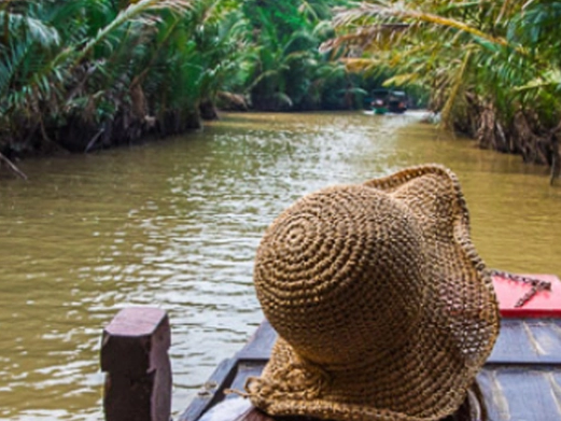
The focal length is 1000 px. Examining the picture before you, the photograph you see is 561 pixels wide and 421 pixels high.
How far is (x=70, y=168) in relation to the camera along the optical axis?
17230 mm

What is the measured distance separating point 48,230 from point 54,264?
1.86 meters

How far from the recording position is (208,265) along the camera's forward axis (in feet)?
27.6

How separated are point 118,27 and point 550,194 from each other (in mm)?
7541

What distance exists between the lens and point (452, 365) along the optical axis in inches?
47.8

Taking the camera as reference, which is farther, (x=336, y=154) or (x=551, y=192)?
(x=336, y=154)

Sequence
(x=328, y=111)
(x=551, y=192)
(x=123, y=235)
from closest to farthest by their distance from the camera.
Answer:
(x=123, y=235)
(x=551, y=192)
(x=328, y=111)

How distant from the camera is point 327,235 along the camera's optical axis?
1109 millimetres

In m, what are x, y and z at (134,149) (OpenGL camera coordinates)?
(-3.30, 1.36, -22.84)

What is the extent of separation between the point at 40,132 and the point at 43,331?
13697 millimetres

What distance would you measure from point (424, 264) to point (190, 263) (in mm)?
7382

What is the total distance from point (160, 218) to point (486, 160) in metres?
13.2

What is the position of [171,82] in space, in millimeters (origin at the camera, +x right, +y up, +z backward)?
(-2604, 3060, -24392)

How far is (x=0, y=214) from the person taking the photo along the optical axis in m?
11.1

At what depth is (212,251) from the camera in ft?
30.0

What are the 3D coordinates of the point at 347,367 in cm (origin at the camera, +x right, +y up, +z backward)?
(8, -19, -116)

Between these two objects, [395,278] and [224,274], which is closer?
[395,278]

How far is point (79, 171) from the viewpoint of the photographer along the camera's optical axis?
16.7 metres

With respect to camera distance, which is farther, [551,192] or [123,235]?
[551,192]

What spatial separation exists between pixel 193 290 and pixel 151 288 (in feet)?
1.03

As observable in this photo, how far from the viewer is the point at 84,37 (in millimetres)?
17090

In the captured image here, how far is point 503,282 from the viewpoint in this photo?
5.70m

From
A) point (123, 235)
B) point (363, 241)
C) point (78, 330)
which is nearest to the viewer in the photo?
point (363, 241)
